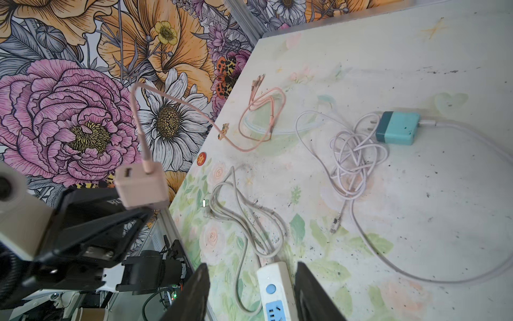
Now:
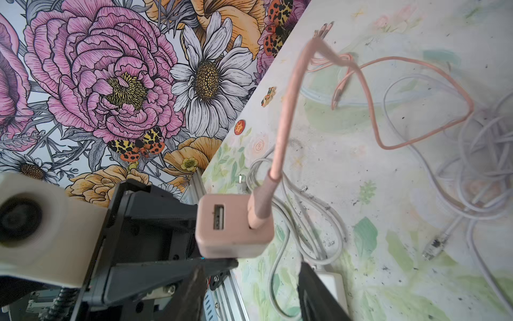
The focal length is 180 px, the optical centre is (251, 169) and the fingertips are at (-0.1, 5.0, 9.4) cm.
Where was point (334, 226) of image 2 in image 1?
[277, 225]
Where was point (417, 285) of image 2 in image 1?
[330, 253]
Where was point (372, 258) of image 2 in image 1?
[303, 243]
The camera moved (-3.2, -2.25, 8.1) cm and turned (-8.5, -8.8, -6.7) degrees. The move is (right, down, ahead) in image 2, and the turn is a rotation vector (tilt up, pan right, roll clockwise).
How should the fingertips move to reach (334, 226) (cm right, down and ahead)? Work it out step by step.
Same point in image 1: (277, 225)
Lens distortion: small
Without the rotation = (277, 225) rotated by (8.5, 8.8, 6.7) degrees = (299, 202)
Shift in x = 299 - 334 = -35 px
Pixels from centre = 299 - 251 = 48 px
Depth = (focal length * move right - pixels from centre * move ahead) / shift = (180 * (-3.2) - 48 * 8.1) / (-35) = (-576 - 388.8) / (-35) = -964.8 / (-35) = 27.6 cm
Right of the camera ≈ 12.8 cm
Down from the camera ≈ 8.1 cm
From the fingertips = (right, down, depth) - fingertips = (12.8, 8.1, 27.6) - (-0.1, 5.0, 9.4) = (12.9, 3.1, 18.2) cm
Between the fingers? no
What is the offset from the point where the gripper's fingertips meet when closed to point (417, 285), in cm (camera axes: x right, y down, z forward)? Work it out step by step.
Same point in image 1: (330, 253)
Lens distortion: small
Without the rotation = (330, 253) rotated by (8.5, 8.8, 6.7) degrees = (350, 238)
Shift in x = 350 - 417 = -67 px
Pixels from centre = 350 - 251 = 99 px
Depth = (focal length * move right - pixels from centre * move ahead) / shift = (180 * (-3.2) - 99 * 8.1) / (-67) = (-576 - 801.9) / (-67) = -1377.9 / (-67) = 20.6 cm
Right of the camera ≈ 19.1 cm
Down from the camera ≈ 12.4 cm
From the fingertips = (right, down, depth) - fingertips = (19.1, 12.4, 20.6) - (-0.1, 5.0, 9.4) = (19.2, 7.4, 11.2) cm
Between the fingers? no
